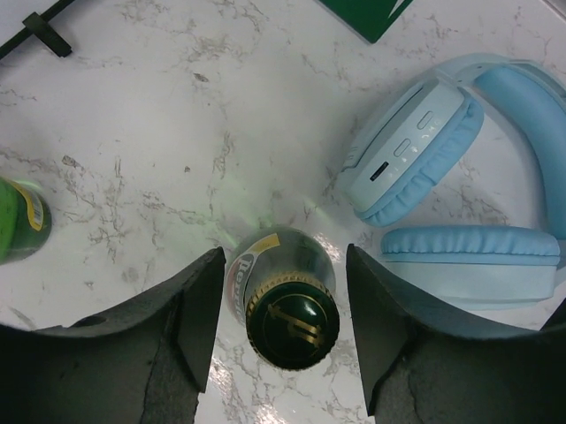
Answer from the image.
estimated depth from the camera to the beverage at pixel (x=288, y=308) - 9.7 centimeters
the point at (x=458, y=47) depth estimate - 31.2 centimeters
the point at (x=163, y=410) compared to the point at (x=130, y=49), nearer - the point at (x=163, y=410)
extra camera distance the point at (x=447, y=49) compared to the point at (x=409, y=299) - 22.2 centimeters
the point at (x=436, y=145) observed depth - 20.7 centimeters
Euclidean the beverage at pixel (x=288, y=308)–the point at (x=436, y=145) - 15.7 centimeters
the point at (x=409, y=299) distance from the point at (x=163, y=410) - 6.5 centimeters
